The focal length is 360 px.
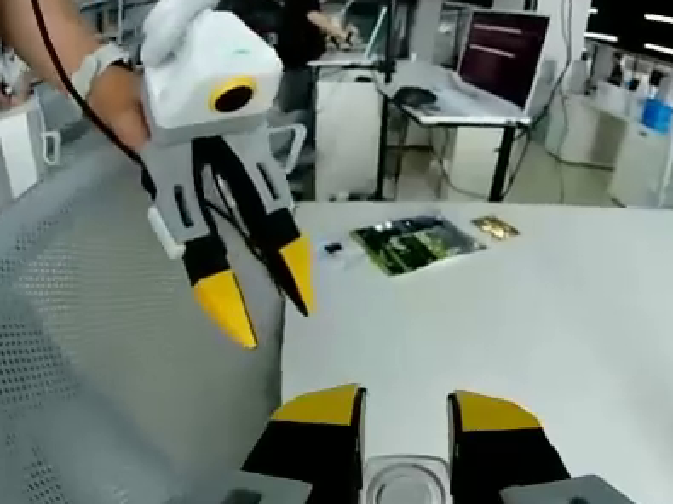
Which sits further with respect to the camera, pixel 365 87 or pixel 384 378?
pixel 365 87

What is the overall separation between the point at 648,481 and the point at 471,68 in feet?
3.113

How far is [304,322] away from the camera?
356 mm

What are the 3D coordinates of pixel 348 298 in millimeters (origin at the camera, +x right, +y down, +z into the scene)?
(12, 50, 386)

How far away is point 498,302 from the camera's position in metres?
0.378

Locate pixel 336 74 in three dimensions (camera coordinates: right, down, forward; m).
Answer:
(-0.027, -0.886, 1.657)

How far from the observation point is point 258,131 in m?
0.225

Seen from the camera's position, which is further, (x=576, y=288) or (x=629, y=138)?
(x=629, y=138)

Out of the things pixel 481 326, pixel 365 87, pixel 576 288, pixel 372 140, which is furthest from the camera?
pixel 372 140

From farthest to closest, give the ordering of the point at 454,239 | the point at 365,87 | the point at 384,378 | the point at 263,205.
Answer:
1. the point at 365,87
2. the point at 454,239
3. the point at 384,378
4. the point at 263,205

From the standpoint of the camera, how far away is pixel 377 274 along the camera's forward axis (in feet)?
1.379

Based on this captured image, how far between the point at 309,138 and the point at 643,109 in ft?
8.840

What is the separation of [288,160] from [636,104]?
2857mm

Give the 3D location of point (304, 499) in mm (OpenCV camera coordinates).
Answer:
(-8, 45, 55)

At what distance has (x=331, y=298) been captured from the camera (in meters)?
0.385

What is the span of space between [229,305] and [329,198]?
1840mm

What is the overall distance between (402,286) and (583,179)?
3.311 metres

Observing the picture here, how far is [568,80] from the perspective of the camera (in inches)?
114.53

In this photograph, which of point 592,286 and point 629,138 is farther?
point 629,138

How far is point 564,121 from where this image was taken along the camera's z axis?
9.616ft

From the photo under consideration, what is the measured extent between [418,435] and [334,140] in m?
1.732

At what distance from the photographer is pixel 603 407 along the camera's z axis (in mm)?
243

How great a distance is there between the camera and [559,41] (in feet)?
10.488
